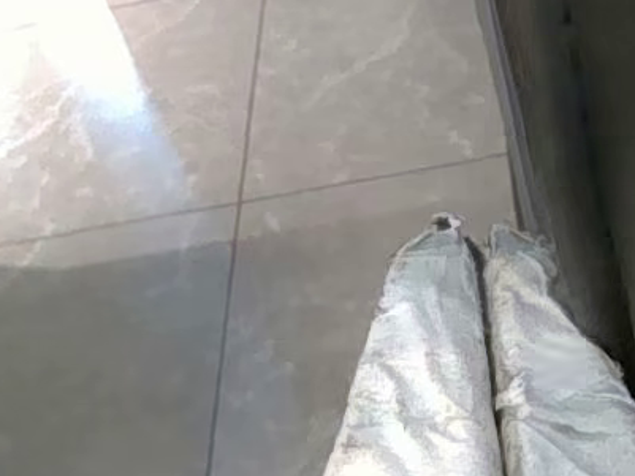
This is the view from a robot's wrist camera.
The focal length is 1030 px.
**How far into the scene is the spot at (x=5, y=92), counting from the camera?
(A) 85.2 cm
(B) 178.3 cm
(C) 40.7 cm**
B

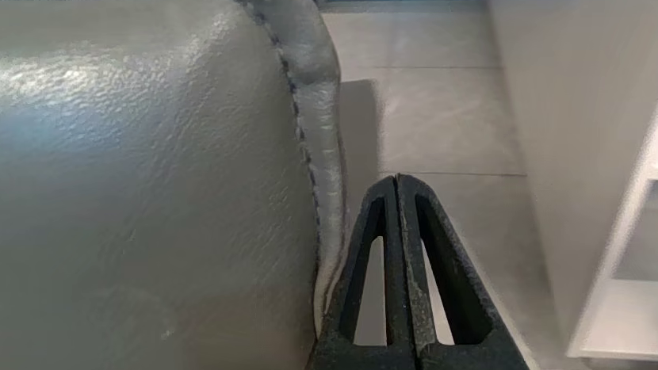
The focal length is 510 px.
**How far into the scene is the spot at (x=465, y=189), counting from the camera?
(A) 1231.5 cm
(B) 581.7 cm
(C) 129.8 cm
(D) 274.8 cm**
C

